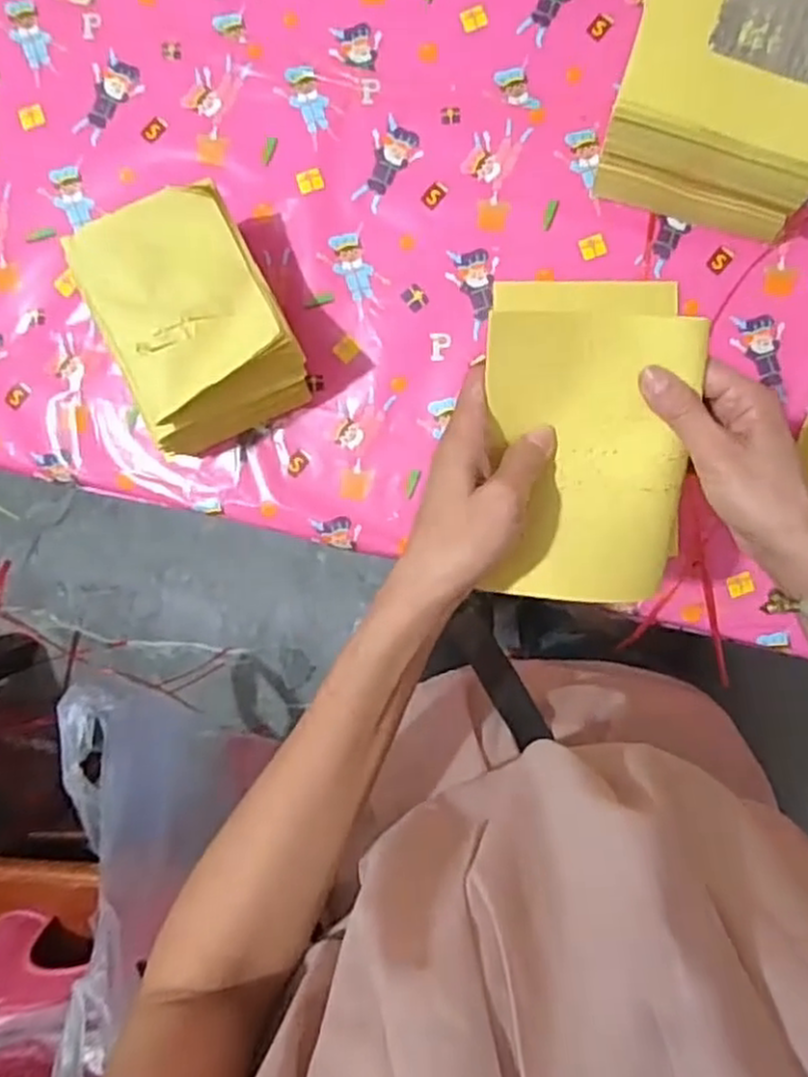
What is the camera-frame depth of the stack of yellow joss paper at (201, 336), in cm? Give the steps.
Edge pixels: (137, 200), (250, 433)
Actual size across the line of sight ≈ 20.5 cm
Apparent size = √((250 - 137)² + (433 - 200)²) = 259 px
Focal length ≈ 750 px
Depth = focal length × actual size / apparent size = 750 × 20.5 / 259 = 59.4 cm
